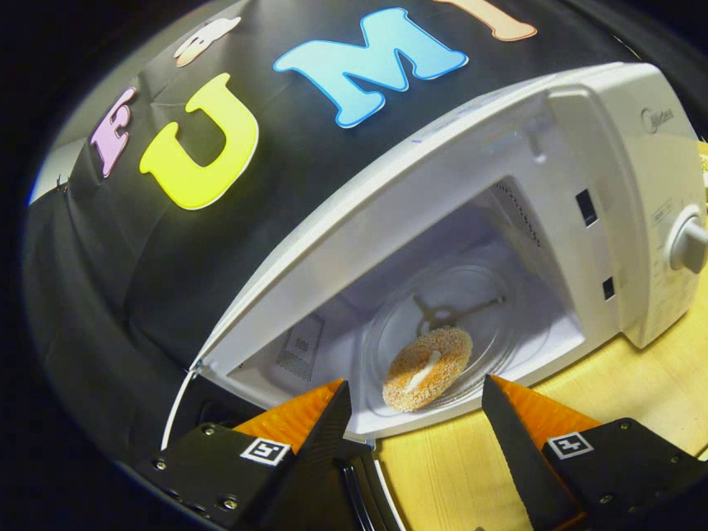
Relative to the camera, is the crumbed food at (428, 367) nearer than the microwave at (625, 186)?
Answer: Nope.
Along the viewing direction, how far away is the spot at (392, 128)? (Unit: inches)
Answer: It's about 16.5 in away.
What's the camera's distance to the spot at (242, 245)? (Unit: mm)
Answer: 528 mm from the camera.
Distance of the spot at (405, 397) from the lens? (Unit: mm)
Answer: Somewhere near 207 mm.
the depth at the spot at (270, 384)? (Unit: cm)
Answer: It's roughly 22.3 cm from the lens.
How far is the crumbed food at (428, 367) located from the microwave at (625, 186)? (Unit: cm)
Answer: My estimate is 21.2 cm.
